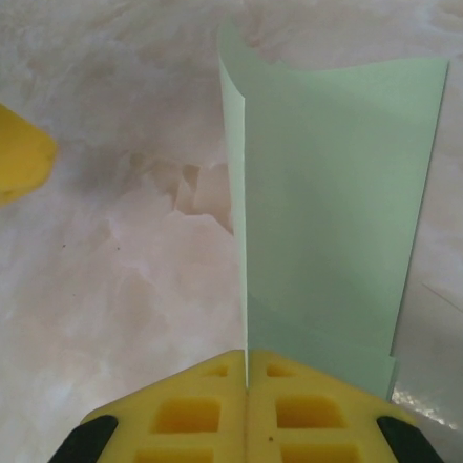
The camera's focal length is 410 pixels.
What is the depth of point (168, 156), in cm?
18.0
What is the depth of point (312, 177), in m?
0.140
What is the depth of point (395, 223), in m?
0.120
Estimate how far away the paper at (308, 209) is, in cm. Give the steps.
Real span ≈ 6.2 cm
Edges: (232, 196), (414, 228)
Span in pixels = sqrt((414 - 232)^2 + (228 - 196)^2) = 185 px
Depth = focal length * real span / span in pixels = 410 * 6.2 / 185 = 13.7 cm
